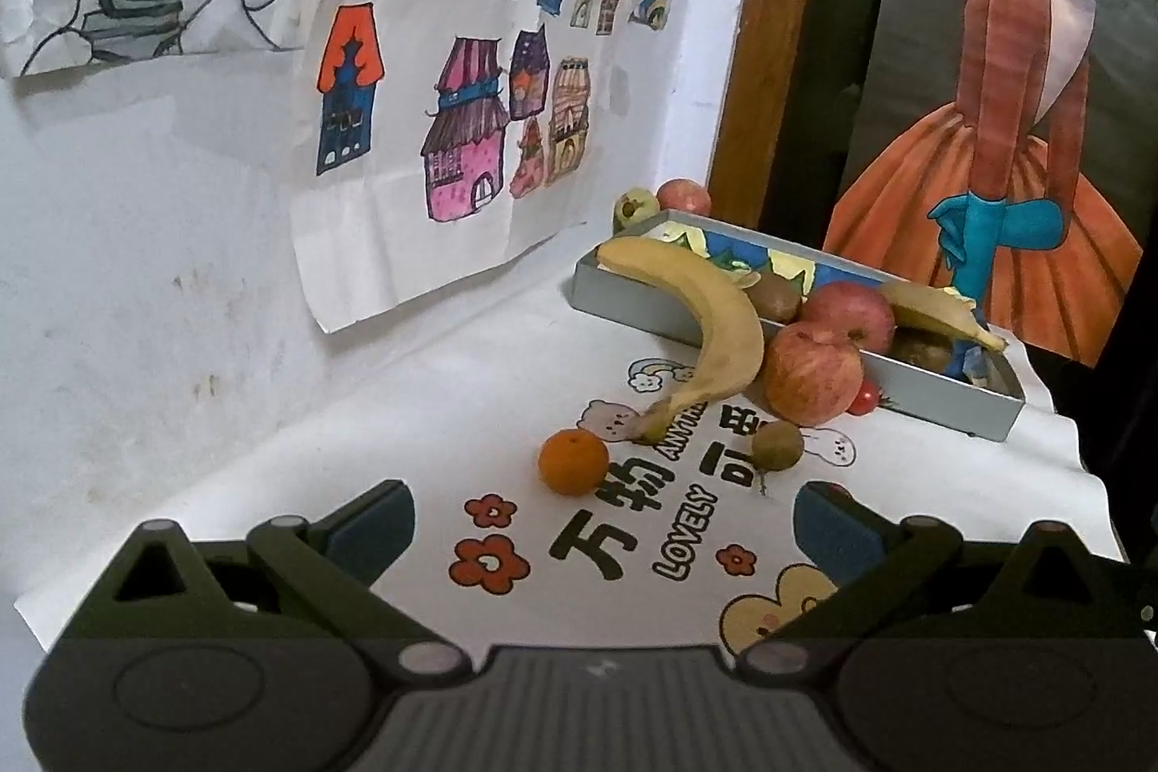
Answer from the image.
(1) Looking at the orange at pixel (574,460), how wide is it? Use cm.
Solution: roughly 3 centimeters
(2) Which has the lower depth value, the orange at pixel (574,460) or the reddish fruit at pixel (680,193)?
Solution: The orange is closest.
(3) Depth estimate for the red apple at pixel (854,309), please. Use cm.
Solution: Somewhere near 38 centimeters.
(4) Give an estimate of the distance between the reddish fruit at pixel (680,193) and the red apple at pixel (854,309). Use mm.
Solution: Approximately 350 millimeters.
